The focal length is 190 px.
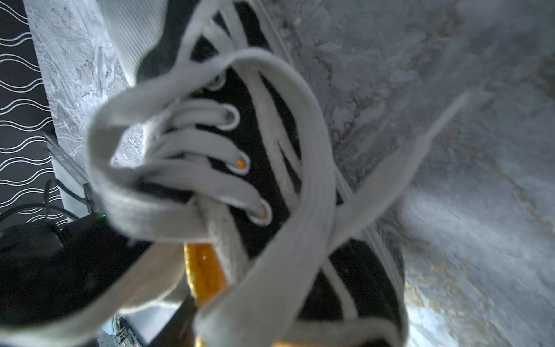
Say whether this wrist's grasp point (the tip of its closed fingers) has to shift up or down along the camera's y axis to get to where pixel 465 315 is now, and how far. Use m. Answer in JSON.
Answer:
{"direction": "down", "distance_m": 0.033}

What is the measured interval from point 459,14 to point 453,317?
0.522 feet

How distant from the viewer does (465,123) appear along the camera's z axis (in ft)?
0.315

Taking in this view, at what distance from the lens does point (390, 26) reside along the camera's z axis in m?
0.099

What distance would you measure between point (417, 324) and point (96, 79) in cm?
40.7

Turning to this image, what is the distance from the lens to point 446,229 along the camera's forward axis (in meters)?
0.112

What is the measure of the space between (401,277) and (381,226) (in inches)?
1.42

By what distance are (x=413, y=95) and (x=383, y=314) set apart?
0.320 feet

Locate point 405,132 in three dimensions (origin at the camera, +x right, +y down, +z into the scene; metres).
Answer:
(0.077, -0.020, 0.109)

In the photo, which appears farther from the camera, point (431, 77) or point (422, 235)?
point (422, 235)

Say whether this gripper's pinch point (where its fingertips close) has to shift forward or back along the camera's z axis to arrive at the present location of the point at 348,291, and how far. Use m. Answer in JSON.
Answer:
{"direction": "back", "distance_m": 0.030}

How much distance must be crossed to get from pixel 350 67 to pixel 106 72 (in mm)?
278

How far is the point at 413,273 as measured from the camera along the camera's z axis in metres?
0.127

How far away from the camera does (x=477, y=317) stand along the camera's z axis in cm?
11.6

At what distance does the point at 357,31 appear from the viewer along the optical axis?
10.7 centimetres

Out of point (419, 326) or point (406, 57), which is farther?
point (419, 326)

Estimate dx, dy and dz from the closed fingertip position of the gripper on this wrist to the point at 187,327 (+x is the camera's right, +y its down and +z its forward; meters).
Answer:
(-0.029, 0.002, -0.026)

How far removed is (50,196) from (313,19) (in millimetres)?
696

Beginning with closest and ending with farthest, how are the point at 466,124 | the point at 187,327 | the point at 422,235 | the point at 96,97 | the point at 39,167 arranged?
the point at 187,327
the point at 466,124
the point at 422,235
the point at 96,97
the point at 39,167

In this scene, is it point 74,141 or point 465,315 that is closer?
point 465,315

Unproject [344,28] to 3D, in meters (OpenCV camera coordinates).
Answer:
(0.042, -0.074, 0.109)

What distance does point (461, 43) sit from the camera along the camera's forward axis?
0.089 meters

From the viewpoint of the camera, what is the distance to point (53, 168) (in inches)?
18.90

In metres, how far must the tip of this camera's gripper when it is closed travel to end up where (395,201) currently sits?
0.088

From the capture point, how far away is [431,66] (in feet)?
0.316

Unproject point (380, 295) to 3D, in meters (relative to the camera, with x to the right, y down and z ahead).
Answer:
(0.039, 0.041, 0.068)

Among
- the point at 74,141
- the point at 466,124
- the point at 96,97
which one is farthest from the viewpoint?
the point at 74,141
